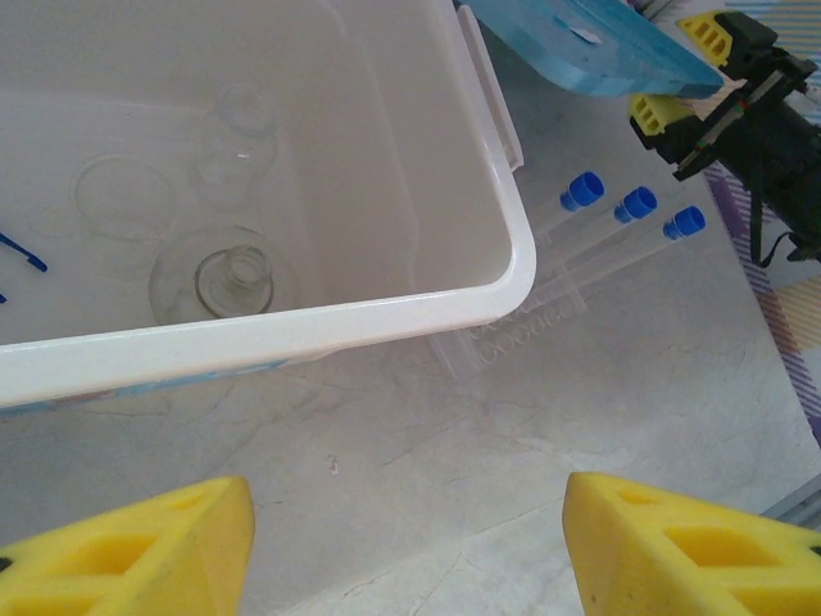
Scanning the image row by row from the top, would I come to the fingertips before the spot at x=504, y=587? Yes.
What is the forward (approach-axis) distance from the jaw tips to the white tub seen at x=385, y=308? About 80 mm along the axis.
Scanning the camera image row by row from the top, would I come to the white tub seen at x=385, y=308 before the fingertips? Yes.
